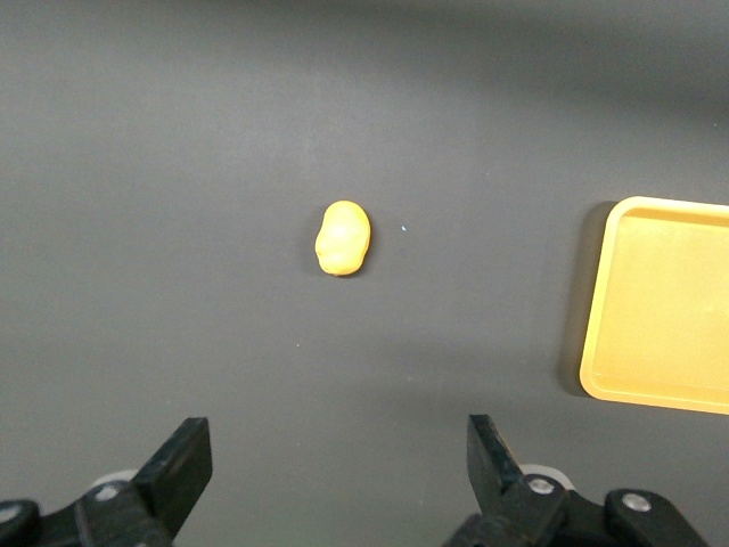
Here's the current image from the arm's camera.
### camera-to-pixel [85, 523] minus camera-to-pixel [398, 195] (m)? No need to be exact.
-0.48 m.

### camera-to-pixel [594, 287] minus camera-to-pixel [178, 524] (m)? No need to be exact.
0.46 m.

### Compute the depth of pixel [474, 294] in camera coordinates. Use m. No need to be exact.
0.59 m.

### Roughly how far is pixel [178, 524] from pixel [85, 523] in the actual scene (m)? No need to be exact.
0.04 m.

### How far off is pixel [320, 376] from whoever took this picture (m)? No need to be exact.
0.61 m.

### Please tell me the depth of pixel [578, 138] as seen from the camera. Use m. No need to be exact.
0.56 m.

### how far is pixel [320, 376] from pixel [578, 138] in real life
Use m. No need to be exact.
0.46 m.

